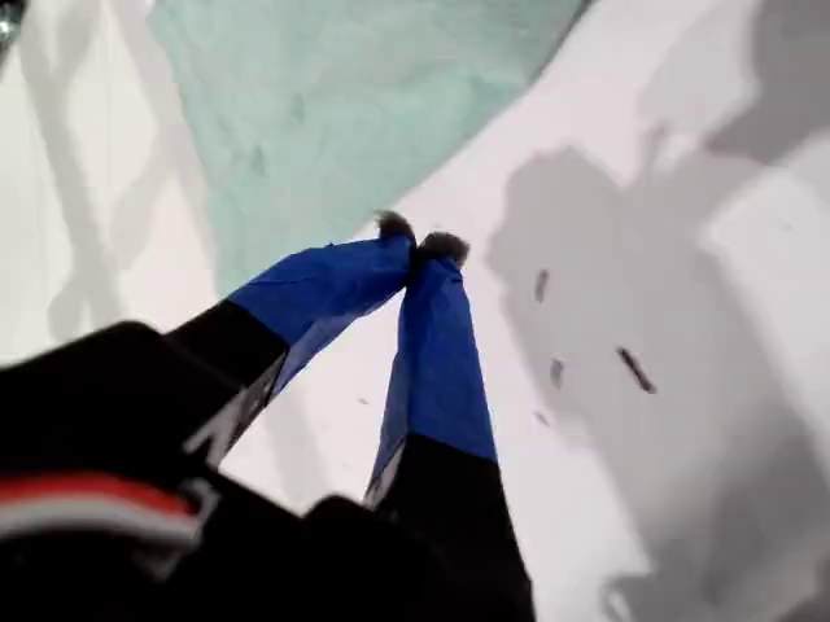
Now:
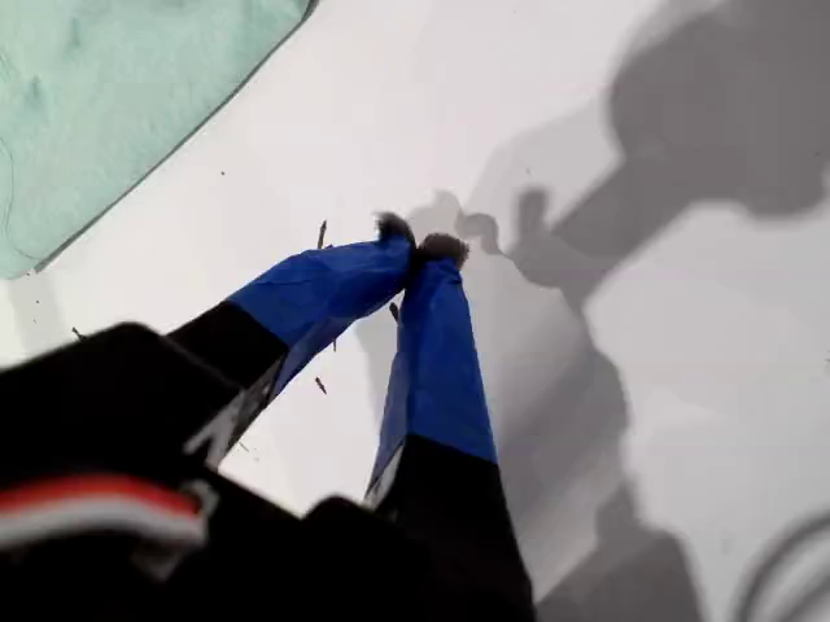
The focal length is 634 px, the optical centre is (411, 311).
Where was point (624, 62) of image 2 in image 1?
out of view
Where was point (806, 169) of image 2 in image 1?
out of view
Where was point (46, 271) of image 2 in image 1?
hidden
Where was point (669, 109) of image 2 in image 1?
out of view
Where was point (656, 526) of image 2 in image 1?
out of view
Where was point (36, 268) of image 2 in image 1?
hidden
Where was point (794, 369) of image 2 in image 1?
out of view
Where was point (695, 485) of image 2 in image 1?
out of view
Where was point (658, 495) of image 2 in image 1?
out of view
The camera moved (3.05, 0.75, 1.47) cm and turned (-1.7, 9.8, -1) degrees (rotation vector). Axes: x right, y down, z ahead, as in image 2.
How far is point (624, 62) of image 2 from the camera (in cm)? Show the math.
In image 1: out of view, so can't triangulate
Depth by eye ≈ 14.1 cm
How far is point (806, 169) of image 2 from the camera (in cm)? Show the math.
In image 1: out of view, so can't triangulate
Depth by eye ≈ 12.7 cm
